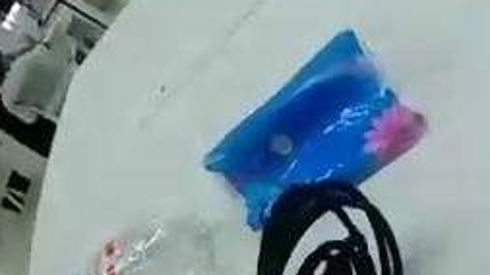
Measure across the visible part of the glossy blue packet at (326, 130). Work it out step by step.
True size: about 11.9 cm
Edges: (242, 199), (385, 83)
Size in the image = sqrt((385 - 242)^2 + (199 - 83)^2) = 184 px
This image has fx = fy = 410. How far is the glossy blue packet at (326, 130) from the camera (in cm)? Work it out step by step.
Distance from the camera = focal length * true size / size in the image = 410 * 11.9 / 184 = 26.5 cm
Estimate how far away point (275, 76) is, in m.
0.350
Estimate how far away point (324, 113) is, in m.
0.250
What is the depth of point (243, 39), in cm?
42.7
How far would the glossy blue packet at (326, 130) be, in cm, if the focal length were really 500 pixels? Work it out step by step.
Distance from the camera = focal length * true size / size in the image = 500 * 11.9 / 184 = 32.3 cm
